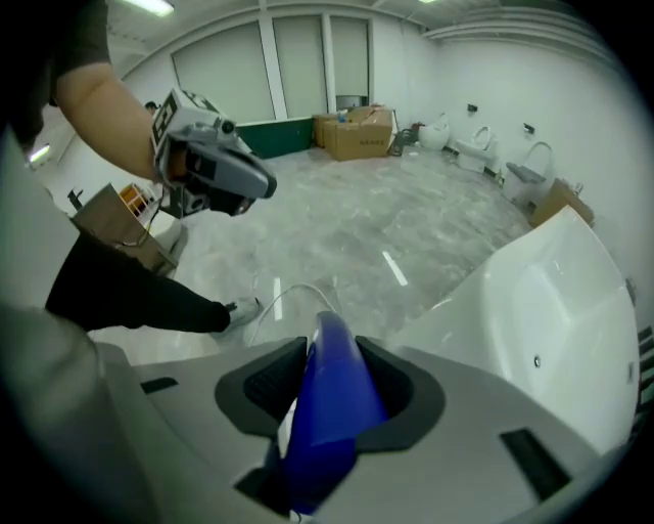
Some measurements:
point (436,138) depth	2.1 m
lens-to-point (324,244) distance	0.9 m
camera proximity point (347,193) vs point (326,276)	point (326,276)
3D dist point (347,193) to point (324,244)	0.6 m
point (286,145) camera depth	2.0 m
